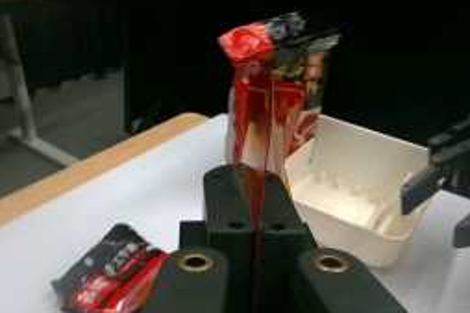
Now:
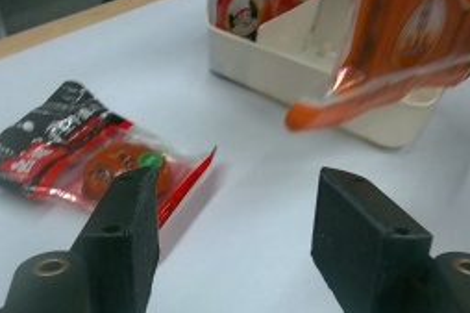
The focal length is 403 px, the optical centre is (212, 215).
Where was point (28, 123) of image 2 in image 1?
[89, 259]
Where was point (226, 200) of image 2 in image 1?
out of view
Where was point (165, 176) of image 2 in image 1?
hidden
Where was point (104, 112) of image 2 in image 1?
[147, 246]
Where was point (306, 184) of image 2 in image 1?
hidden
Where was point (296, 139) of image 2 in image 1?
hidden
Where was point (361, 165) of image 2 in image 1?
hidden
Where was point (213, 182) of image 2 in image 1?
hidden
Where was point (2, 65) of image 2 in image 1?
[62, 202]
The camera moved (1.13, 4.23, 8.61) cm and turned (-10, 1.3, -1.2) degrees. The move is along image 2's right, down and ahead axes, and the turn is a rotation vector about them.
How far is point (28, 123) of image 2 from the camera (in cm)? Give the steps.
Match in image 1: (89, 259)
Lens distortion: small
With the camera's turn undone = (89, 259) rotated by (10, -1.3, 1.2) degrees = (79, 186)
Disparity in y = 186 - 123 = 63 px
Pixels from centre = 186 - 215 = -29 px
Depth = (focal length * move down - pixels from centre * move ahead) / disparity = (403 * 4.23 - (-29) * 8.61) / 63 = (1704.69 - (-249.69)) / 63 = 1954.38 / 63 = 31.0 cm
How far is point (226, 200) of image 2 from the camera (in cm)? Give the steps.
Match in image 1: out of view, so can't triangulate
Estimated depth ~ 29.7 cm
